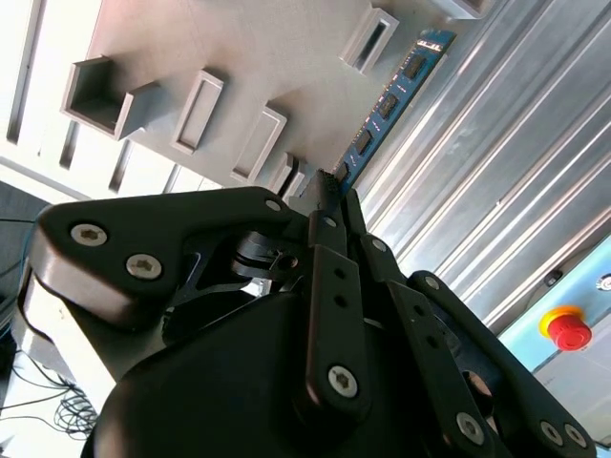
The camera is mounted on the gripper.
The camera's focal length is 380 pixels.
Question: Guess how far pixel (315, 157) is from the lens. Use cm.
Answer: 28.1 cm

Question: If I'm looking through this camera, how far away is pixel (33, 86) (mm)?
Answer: 265 mm

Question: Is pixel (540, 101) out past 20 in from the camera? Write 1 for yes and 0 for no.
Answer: 0

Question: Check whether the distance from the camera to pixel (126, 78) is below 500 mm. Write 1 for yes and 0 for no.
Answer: 1

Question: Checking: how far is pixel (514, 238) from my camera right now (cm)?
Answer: 31.9 cm

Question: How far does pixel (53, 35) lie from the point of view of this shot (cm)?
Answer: 24.8 cm

